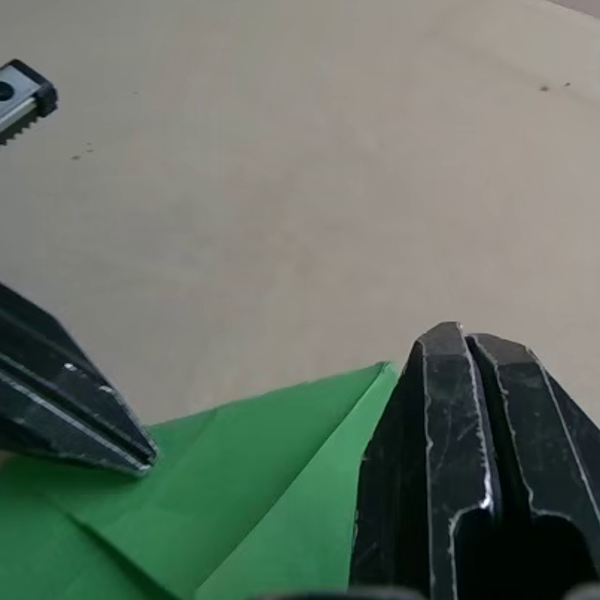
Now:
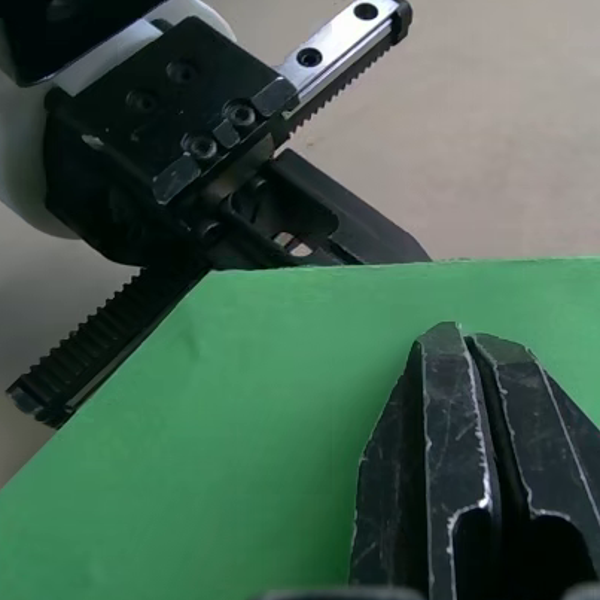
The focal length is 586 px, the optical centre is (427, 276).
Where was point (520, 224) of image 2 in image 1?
[252, 292]
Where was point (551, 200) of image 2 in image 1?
[286, 271]
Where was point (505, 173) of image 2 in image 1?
[250, 230]
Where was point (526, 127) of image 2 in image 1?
[281, 180]
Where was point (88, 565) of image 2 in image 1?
out of view
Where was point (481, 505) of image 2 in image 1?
on the gripper
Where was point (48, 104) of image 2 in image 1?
out of view
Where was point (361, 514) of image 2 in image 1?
on the gripper
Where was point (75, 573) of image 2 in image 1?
out of view
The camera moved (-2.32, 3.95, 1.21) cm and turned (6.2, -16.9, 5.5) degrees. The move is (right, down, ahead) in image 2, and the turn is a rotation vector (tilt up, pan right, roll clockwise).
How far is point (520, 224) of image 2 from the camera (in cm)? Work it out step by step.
In image 1: (252, 292)
Lens distortion: small
Without the rotation = (252, 292) rotated by (-6.2, 16.9, -5.5) degrees = (434, 362)
Parallax in y = 362 − 224 = 138 px
Pixels from centre = 362 − 276 = 86 px
Depth = (focal length × move down − pixels from centre × move ahead) / parallax = (586 × 3.95 − 86 × 1.21) / 138 = (2314.7 − 104.06) / 138 = 2210.64 / 138 = 16.0 cm
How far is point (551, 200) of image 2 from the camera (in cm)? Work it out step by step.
In image 1: (286, 271)
Lens distortion: small
Without the rotation = (286, 271) rotated by (-6.2, 16.9, -5.5) degrees = (464, 339)
Parallax in y = 339 − 200 = 139 px
Pixels from centre = 339 − 276 = 63 px
Depth = (focal length × move down − pixels from centre × move ahead) / parallax = (586 × 3.95 − 63 × 1.21) / 139 = (2314.7 − 76.23) / 139 = 2238.47 / 139 = 16.1 cm
